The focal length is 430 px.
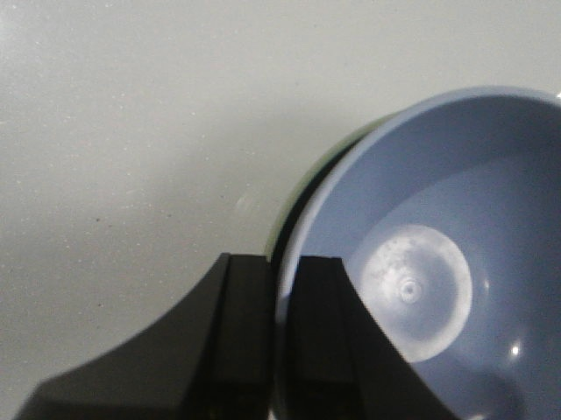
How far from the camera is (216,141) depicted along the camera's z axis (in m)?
0.182

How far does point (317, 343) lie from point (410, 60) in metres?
0.162

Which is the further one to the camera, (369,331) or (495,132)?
(495,132)

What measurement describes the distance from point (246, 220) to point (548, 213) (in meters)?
0.114

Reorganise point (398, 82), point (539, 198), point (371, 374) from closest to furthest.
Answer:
point (371, 374), point (539, 198), point (398, 82)

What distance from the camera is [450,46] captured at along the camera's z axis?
0.209m

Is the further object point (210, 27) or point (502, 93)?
point (210, 27)

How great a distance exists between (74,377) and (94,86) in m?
0.137

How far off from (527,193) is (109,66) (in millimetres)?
167

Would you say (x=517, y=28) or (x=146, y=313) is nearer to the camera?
(x=146, y=313)

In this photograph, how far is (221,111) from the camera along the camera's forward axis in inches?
7.22

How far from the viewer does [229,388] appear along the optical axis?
72mm

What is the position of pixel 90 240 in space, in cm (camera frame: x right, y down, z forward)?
(-7.5, 2.0, 17.0)

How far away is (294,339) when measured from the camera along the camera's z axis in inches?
3.29

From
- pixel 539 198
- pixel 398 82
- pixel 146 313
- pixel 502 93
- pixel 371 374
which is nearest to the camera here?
pixel 371 374

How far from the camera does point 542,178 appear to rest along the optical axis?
5.89 inches

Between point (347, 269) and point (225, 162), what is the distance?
2.65 inches

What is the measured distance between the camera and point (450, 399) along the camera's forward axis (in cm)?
15.8

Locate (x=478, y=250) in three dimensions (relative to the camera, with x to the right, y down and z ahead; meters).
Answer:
(0.076, 0.023, 0.167)

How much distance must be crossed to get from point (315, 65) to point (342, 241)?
8.5 centimetres

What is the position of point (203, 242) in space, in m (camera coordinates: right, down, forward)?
(-0.032, 0.022, 0.179)

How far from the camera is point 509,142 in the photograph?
143mm

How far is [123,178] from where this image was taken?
0.571ft
